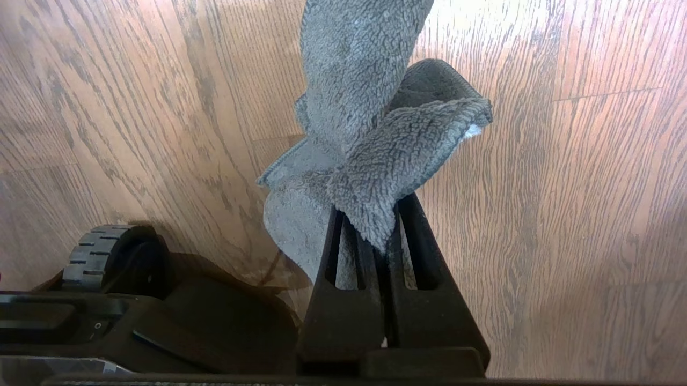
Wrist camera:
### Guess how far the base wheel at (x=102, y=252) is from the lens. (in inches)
17.1in.

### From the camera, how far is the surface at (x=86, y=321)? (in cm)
34.3cm.

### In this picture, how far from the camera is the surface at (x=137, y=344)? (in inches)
12.9in.

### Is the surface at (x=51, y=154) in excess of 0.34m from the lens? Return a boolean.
True

